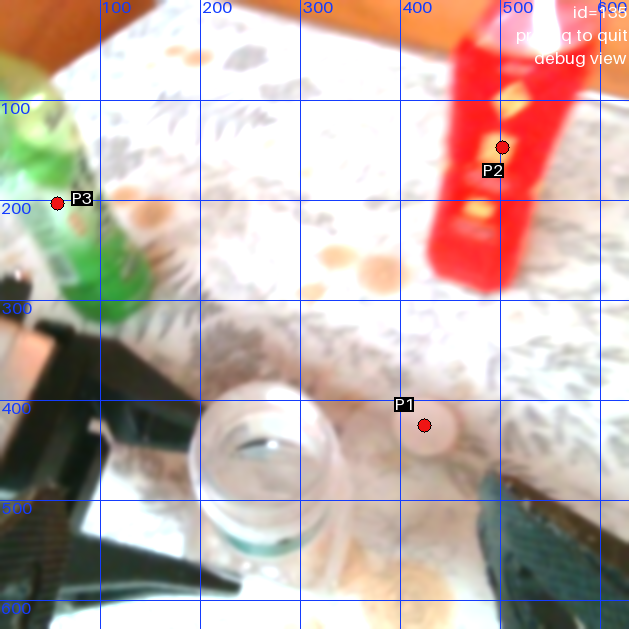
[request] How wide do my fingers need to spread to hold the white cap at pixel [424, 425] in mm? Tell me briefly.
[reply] About 41mm across.
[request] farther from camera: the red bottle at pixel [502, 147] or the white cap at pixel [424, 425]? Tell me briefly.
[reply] The white cap is farther.
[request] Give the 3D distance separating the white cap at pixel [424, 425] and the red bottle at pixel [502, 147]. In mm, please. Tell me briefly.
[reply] They're about 164mm apart.
